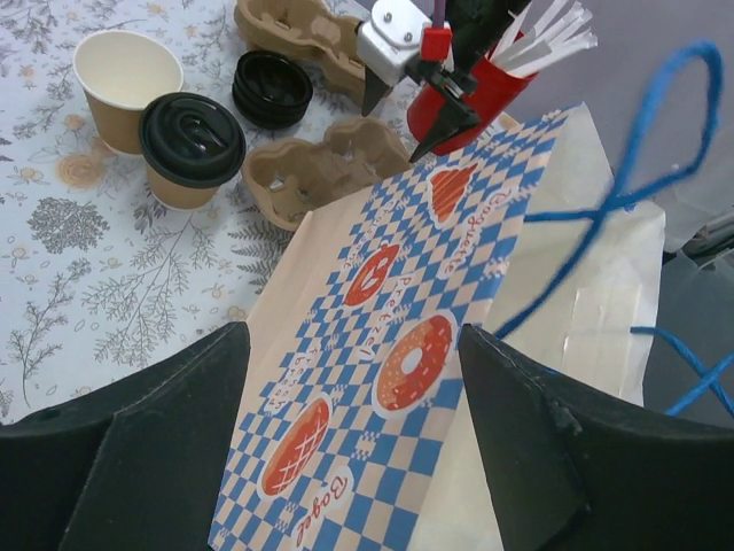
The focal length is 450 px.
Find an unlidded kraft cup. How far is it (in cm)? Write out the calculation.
Pixel: (124, 71)
Endpoints: (94, 121), (147, 38)
Apparent span = sqrt((147 - 94)^2 + (121 - 38)^2) = 98 px
Real span ≈ 9.1 cm
Distance from the camera = focal length * real span / apparent span = 450 * 9.1 / 98 = 41.8 cm
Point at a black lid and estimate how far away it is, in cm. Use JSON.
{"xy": [189, 142], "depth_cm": 36.9}
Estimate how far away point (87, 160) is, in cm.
43.6
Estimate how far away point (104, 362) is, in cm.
37.5
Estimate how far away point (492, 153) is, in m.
0.280
